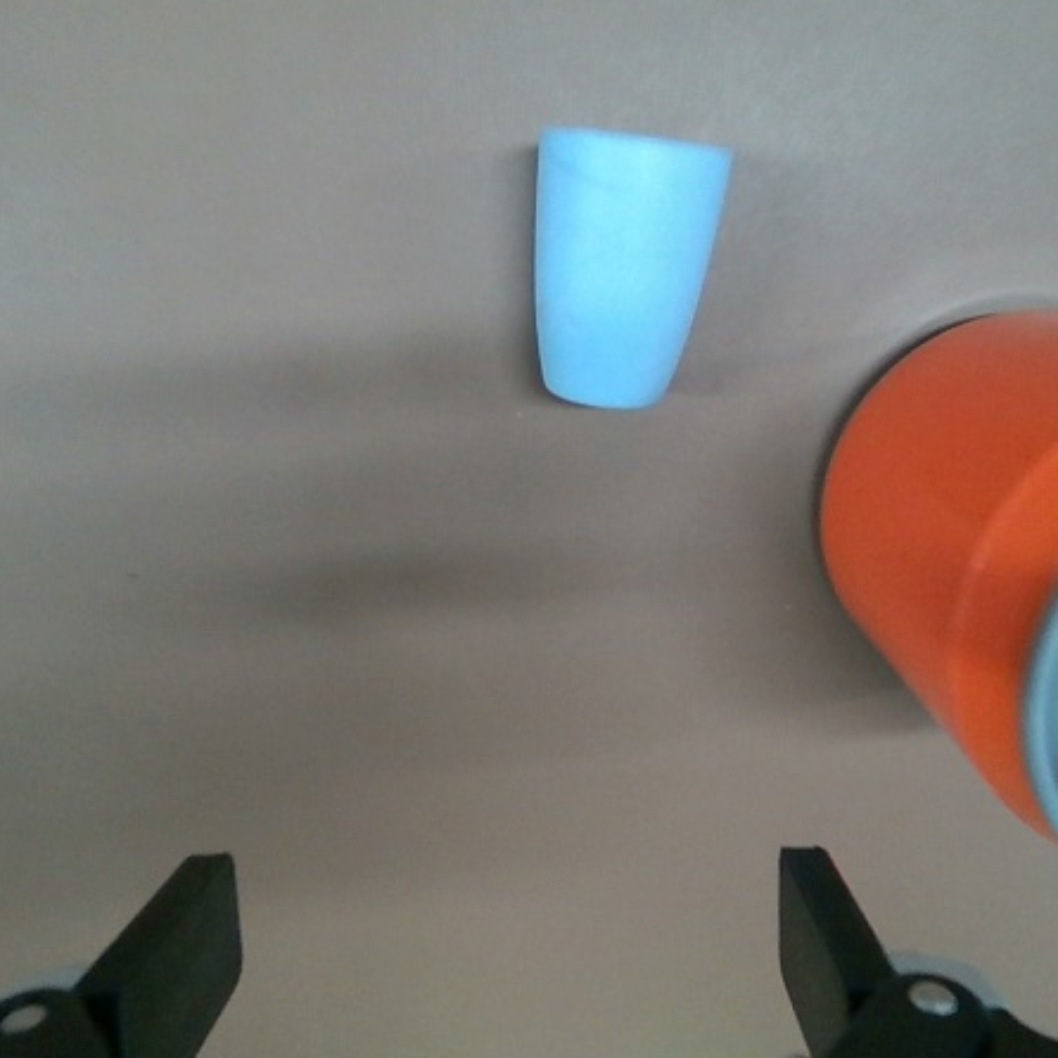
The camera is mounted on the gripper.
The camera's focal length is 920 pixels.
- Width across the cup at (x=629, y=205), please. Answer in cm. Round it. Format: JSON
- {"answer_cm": 7}
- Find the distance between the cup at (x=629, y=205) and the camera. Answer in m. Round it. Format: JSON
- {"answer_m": 0.34}
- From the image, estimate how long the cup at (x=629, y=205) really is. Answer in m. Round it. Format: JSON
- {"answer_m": 0.11}
